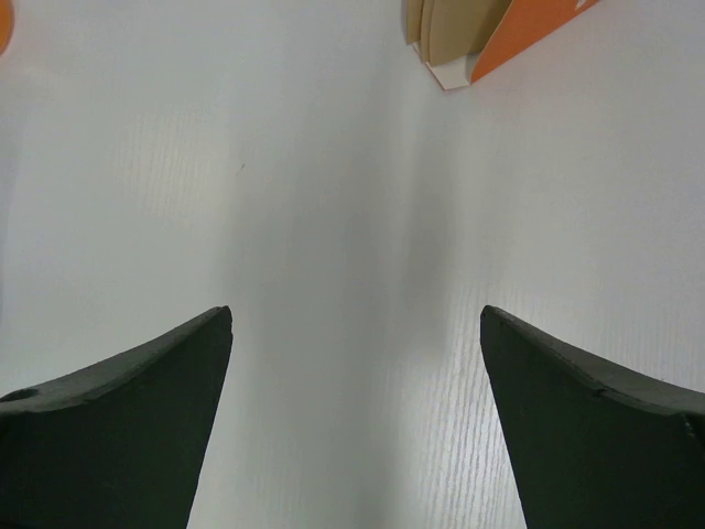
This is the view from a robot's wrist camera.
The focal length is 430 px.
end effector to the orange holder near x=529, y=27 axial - 194 mm
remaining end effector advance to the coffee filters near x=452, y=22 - 209 mm
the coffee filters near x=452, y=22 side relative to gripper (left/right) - Right
